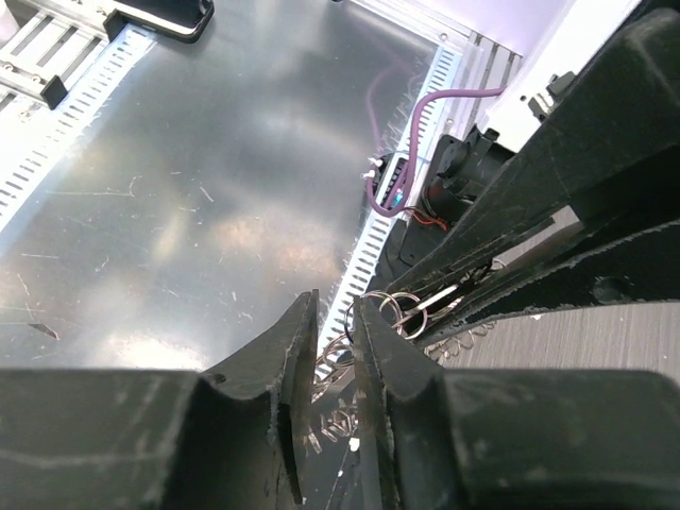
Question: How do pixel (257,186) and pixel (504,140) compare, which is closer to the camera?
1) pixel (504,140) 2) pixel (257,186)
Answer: 1) pixel (504,140)

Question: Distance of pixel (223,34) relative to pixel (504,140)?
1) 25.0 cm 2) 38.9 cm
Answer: 2) 38.9 cm

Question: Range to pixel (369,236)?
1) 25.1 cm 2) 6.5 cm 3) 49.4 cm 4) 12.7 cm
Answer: 3) 49.4 cm

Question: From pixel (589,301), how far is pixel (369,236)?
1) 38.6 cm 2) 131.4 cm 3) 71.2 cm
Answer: 1) 38.6 cm

